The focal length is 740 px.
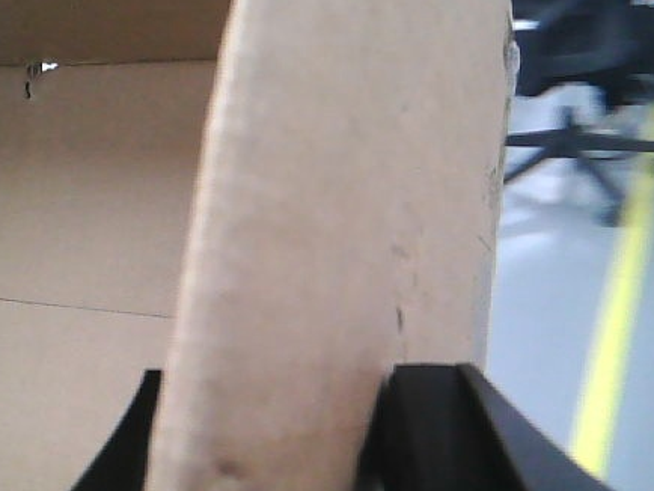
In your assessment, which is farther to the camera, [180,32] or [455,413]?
[180,32]

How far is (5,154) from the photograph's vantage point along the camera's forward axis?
0.40 m

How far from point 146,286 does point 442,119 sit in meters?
0.24

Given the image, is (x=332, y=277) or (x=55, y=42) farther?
(x=55, y=42)

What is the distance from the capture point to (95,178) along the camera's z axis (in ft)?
1.23

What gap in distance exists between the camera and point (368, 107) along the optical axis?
10.8 cm

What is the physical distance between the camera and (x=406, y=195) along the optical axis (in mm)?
132

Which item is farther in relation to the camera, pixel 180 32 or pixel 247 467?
pixel 180 32

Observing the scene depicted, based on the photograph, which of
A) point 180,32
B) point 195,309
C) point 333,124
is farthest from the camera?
point 180,32

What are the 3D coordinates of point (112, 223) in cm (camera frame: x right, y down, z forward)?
(-10.7, -1.1, 36.7)

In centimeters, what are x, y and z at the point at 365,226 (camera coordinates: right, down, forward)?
(0.6, -0.3, 11.0)

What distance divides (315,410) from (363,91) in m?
0.05

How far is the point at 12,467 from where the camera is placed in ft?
1.19

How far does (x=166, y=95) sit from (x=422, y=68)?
25.5 cm

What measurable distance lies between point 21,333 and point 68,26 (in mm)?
155

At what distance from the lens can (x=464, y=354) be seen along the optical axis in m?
0.21

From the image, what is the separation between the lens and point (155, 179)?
36.3 cm

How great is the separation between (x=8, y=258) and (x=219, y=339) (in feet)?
1.14

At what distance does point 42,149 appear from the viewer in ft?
1.27

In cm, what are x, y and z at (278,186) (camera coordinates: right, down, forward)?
(-0.6, -0.7, 8.4)

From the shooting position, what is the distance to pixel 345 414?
0.10m

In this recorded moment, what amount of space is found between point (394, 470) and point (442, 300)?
77 mm

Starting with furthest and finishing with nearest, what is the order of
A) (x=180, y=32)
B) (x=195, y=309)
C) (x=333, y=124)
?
(x=180, y=32), (x=333, y=124), (x=195, y=309)
